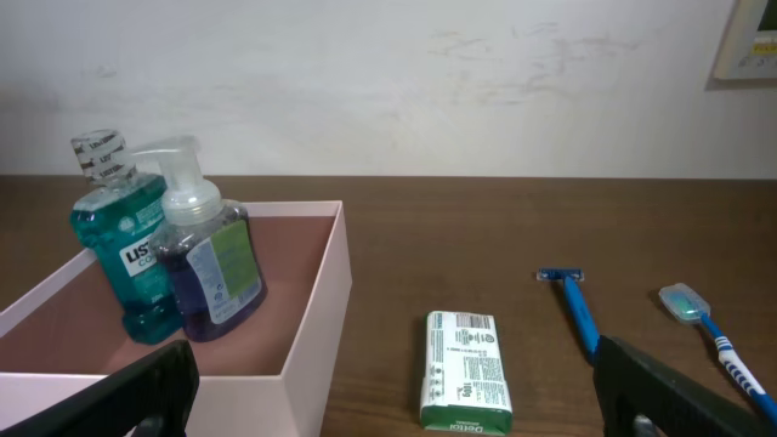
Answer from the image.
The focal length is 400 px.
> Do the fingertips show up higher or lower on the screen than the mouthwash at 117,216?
lower
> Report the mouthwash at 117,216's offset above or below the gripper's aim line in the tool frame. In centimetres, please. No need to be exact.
5 down
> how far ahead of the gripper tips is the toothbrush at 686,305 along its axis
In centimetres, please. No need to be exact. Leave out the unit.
20
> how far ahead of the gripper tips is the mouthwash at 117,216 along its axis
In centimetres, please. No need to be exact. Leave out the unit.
18
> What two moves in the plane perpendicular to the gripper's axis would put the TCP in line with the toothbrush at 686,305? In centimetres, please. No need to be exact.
25 to the right and 13 down
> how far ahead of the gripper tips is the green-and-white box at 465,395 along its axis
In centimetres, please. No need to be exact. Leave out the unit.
11
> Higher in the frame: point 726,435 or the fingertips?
the fingertips
